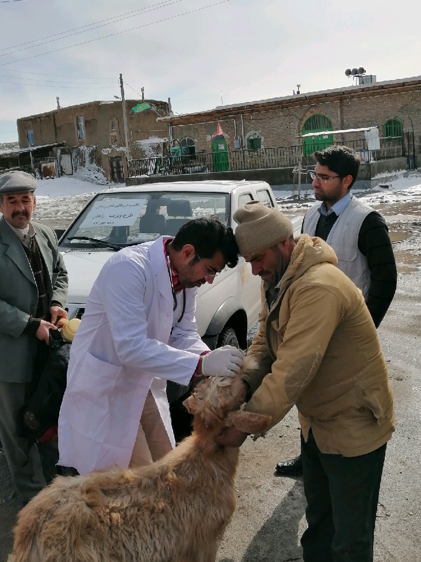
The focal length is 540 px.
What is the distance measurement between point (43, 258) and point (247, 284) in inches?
100

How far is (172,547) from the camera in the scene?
2.53m

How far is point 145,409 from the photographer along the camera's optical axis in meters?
3.23

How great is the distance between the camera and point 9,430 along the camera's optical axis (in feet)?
12.1

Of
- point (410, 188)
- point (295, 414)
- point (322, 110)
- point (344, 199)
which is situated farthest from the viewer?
point (322, 110)

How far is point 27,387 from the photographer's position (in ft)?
12.0

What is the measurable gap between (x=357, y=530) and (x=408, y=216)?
51.5 feet

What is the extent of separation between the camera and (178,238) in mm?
2751

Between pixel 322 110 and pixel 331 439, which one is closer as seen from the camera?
pixel 331 439

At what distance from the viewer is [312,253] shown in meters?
2.37

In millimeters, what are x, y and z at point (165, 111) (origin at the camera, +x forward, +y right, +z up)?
(47190, -3969, 14892)

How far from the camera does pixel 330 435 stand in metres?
2.50

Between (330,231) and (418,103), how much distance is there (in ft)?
88.6

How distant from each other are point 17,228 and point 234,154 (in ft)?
98.1

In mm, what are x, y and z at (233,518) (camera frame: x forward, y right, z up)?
(3699, 150, -1583)

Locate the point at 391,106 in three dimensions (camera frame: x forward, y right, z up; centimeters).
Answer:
(2818, 943, 908)

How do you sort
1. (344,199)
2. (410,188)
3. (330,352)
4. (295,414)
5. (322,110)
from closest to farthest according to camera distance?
(330,352) → (344,199) → (295,414) → (410,188) → (322,110)

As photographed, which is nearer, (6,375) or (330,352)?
(330,352)

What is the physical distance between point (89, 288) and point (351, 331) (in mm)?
2727

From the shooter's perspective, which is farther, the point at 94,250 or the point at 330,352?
the point at 94,250

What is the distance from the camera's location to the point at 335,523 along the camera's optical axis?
2594 millimetres

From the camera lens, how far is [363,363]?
2.42 m

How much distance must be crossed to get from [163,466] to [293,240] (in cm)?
126
